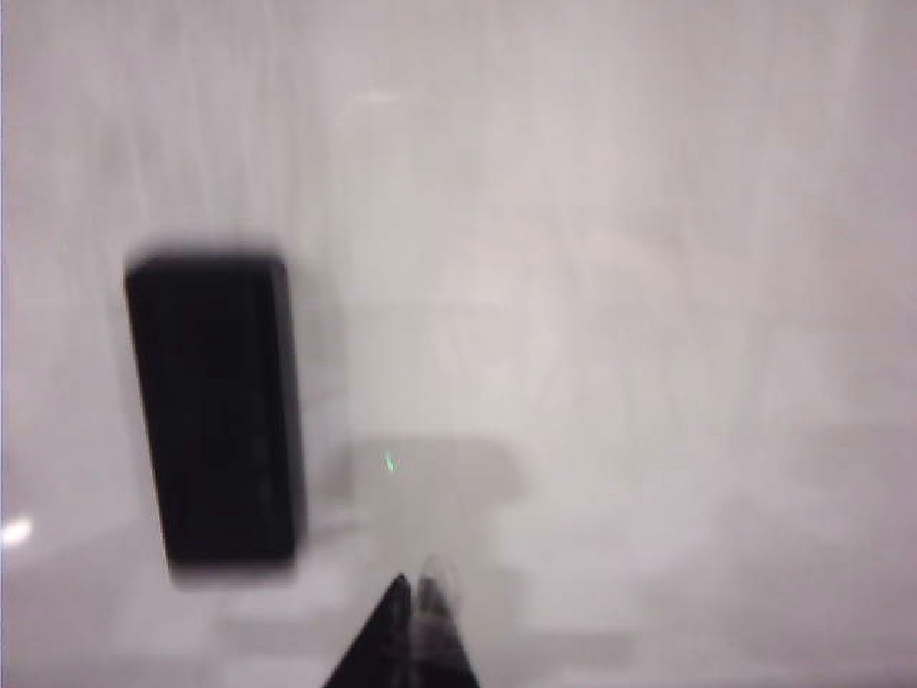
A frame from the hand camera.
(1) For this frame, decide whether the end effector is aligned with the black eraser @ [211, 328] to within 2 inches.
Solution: nope
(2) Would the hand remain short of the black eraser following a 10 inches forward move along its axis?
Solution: nope
